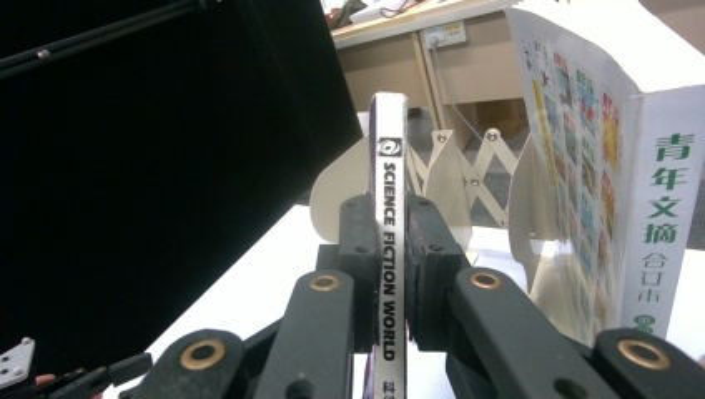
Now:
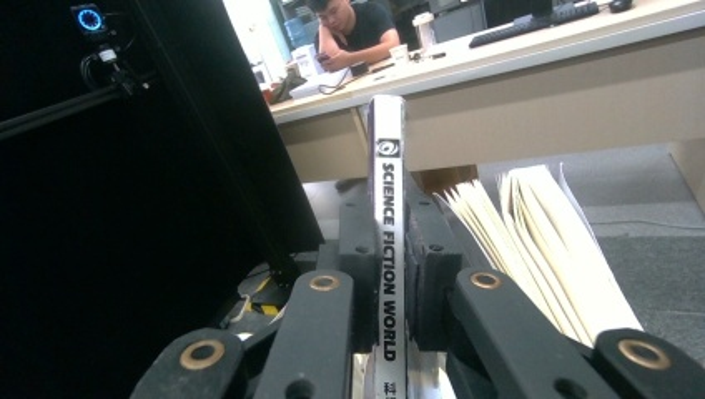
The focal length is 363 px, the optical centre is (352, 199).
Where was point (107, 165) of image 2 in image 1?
[184, 75]
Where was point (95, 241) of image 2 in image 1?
[175, 144]
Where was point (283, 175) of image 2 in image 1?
[340, 98]
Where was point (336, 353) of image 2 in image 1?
on the gripper
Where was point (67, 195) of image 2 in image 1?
[152, 99]
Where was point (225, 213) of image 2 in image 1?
[284, 134]
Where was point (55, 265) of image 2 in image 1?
[145, 160]
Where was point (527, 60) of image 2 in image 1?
out of view
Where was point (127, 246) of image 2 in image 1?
[200, 152]
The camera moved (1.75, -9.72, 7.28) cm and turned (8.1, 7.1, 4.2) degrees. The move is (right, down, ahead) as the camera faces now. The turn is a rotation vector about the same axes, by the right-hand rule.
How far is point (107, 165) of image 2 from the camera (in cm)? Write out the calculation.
In image 1: (184, 75)
Lens distortion: small
With the camera's turn undone = (184, 75) rotated by (-8.1, -7.1, -4.2) degrees = (126, 138)
Disparity in y = 138 − 165 = -27 px
Pixels from centre = 138 − 199 = -61 px
Depth = (focal length × move down − pixels from centre × move ahead) ÷ disparity = (363 × (-9.72) − (-61) × 7.28) ÷ (-27) = (-3528.36 − (-444.08)) ÷ (-27) = -3084.28 ÷ (-27) = 114.2 cm
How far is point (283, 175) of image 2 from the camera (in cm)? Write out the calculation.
In image 1: (340, 98)
Lens distortion: small
With the camera's turn undone = (340, 98) rotated by (-8.1, -7.1, -4.2) degrees = (290, 153)
Disparity in y = 153 − 175 = -22 px
Pixels from centre = 153 − 199 = -46 px
Depth = (focal length × move down − pixels from centre × move ahead) ÷ disparity = (363 × (-9.72) − (-46) × 7.28) ÷ (-22) = (-3528.36 − (-334.88)) ÷ (-22) = -3193.48 ÷ (-22) = 145.2 cm
